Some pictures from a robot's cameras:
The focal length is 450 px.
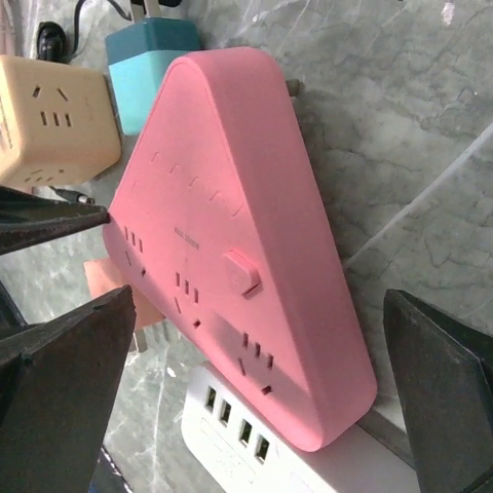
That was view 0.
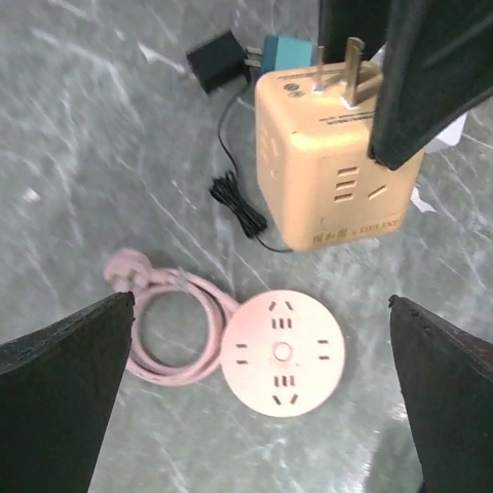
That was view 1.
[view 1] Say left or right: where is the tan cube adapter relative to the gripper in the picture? right
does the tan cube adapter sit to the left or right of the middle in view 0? left
